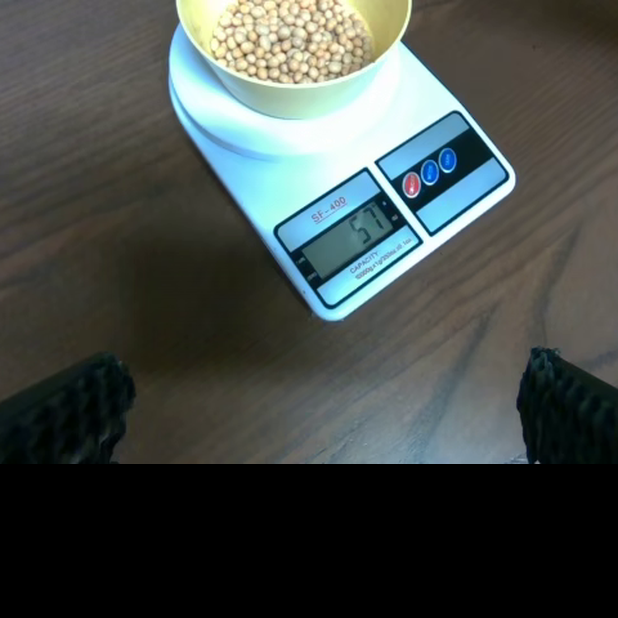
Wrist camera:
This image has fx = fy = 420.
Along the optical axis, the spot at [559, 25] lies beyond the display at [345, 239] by 8 cm.
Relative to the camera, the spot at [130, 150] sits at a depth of 28 cm.
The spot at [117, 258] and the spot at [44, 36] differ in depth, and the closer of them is the spot at [117, 258].
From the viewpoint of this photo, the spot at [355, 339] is 23 cm away.
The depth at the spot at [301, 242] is 23 cm.
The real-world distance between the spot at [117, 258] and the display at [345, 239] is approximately 13 cm.
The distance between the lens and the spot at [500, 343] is 23 cm.
